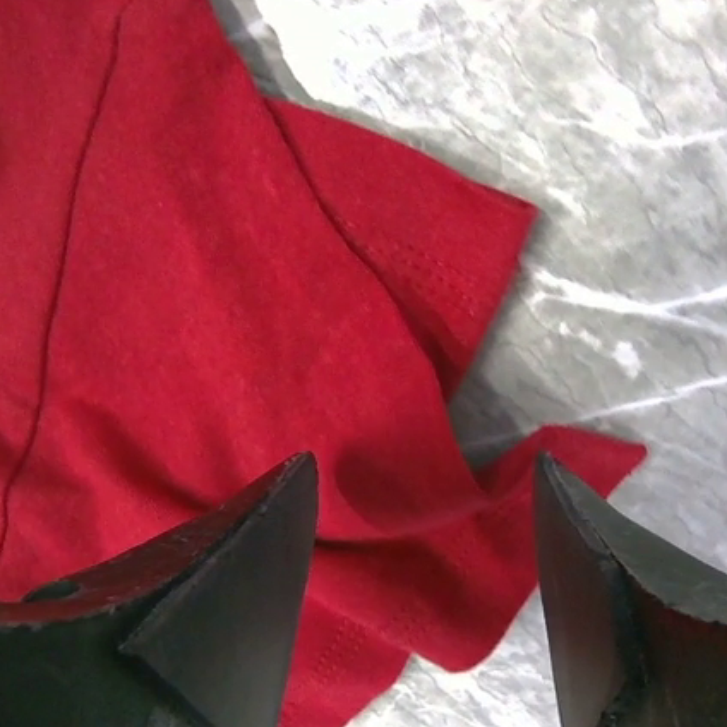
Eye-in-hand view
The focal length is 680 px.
Centering the tool tip on the red cloth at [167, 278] calls for a sideways translation of 6.3 cm left.
The distance from the camera to the red cloth comes out to 16.4 cm.
